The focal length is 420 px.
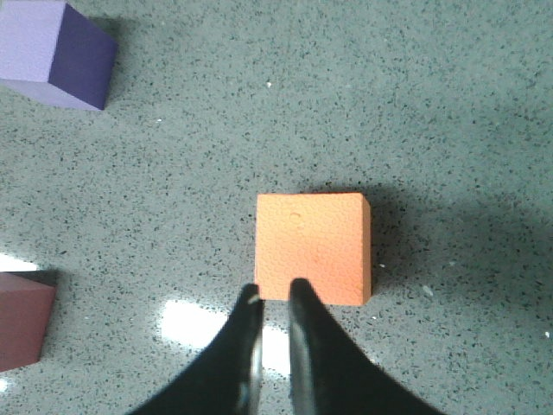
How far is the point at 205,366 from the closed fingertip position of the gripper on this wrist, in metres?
0.045

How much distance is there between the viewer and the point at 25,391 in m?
0.335

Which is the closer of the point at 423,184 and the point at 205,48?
the point at 423,184

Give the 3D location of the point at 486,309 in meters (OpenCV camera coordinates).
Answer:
(0.128, 0.068, 0.258)

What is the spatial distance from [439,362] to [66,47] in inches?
12.90

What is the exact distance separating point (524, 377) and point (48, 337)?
0.333 meters

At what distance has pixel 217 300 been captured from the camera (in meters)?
0.305

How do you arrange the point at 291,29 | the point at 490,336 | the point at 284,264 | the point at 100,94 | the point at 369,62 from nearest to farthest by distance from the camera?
1. the point at 284,264
2. the point at 490,336
3. the point at 369,62
4. the point at 291,29
5. the point at 100,94

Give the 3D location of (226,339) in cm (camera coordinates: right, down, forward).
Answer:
(-0.9, 2.8, 8.4)

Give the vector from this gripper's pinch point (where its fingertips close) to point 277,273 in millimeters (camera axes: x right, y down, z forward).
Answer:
(-1, 10, 116)

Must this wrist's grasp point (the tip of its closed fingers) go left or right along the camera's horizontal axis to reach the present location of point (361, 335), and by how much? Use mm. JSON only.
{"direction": "right", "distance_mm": 54}

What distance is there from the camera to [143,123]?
0.343 meters

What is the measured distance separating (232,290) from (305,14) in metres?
0.211

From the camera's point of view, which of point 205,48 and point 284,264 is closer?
point 284,264

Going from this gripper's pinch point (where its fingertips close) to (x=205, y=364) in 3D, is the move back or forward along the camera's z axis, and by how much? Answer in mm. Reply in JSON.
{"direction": "back", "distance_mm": 42}

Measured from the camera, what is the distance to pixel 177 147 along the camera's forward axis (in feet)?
1.090

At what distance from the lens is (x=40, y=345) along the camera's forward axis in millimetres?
333

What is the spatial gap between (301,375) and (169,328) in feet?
0.819

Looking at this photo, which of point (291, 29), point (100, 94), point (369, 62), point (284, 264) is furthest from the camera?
point (100, 94)

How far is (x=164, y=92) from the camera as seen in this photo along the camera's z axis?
0.342 meters

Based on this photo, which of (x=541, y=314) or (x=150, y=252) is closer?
(x=541, y=314)

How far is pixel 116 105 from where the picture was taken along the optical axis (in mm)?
352

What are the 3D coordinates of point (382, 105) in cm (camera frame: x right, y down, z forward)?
(7.5, -6.3, 29.4)

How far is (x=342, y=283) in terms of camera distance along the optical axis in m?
0.223

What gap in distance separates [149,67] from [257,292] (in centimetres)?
29.2

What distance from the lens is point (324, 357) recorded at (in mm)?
76

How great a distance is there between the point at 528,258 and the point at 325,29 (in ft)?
0.669
